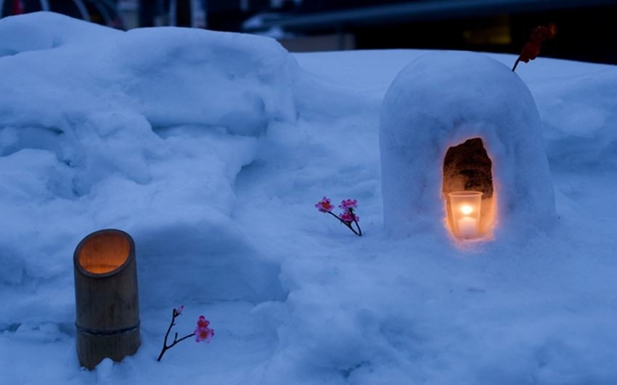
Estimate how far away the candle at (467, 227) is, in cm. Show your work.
Edge pixels: (468, 216), (468, 239)
True size ≈ 12.2 cm
Size in the image = 239 − 216 = 23 px
Focal length ≈ 630 px
Distance from the camera = focal length × true size ÷ size in the image = 630 × 12.2 ÷ 23 = 334.2 cm
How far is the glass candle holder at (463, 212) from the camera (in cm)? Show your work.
Edge pixels: (465, 190), (465, 239)
True size ≈ 26.2 cm
Size in the image = 239 − 190 = 49 px
Distance from the camera = focal length × true size ÷ size in the image = 630 × 26.2 ÷ 49 = 336.9 cm
